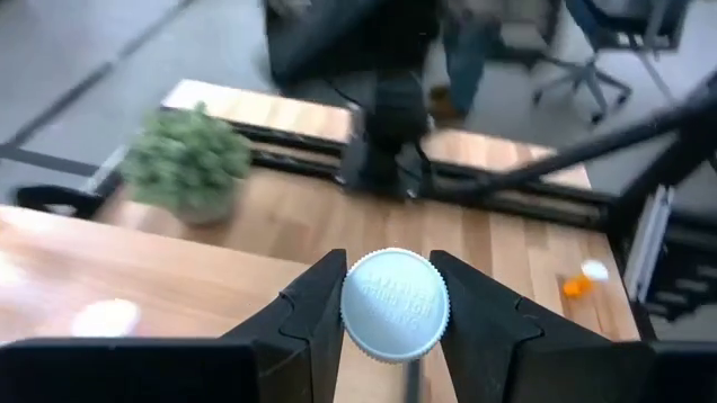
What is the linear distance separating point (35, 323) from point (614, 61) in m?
3.443

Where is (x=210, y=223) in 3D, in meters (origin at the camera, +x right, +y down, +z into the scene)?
(-0.198, 0.029, 0.488)

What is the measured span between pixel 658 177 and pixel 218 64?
2274mm

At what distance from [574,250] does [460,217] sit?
171 millimetres

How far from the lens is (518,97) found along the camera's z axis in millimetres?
2305

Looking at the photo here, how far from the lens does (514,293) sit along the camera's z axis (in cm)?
7.5

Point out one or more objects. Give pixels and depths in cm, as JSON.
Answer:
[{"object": "medicine bottle", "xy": [394, 305], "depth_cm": 9.0}]

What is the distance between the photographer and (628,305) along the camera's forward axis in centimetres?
47.1

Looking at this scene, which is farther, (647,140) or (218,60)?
(218,60)

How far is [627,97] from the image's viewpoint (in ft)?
7.799

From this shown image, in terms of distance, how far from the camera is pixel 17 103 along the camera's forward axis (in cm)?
182.0

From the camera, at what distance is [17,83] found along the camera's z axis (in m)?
1.913

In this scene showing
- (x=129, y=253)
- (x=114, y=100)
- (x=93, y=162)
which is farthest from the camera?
(x=114, y=100)

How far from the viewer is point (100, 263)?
28.8 centimetres

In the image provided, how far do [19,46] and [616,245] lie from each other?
2984 mm

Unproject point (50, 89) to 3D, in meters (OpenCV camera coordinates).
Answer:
(-1.615, -0.588, 1.907)

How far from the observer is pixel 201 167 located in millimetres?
415

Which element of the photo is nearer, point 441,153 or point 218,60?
point 441,153
